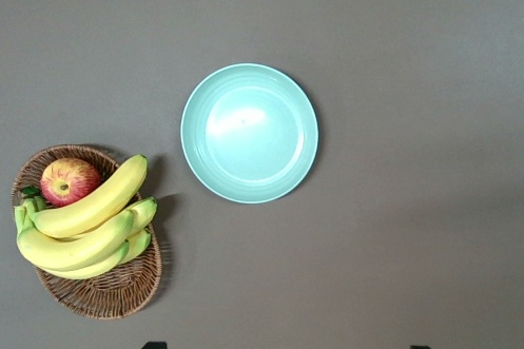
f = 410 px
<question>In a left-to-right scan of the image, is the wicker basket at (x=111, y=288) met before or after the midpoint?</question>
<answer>before</answer>
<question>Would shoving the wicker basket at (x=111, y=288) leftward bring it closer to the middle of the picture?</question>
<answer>no</answer>
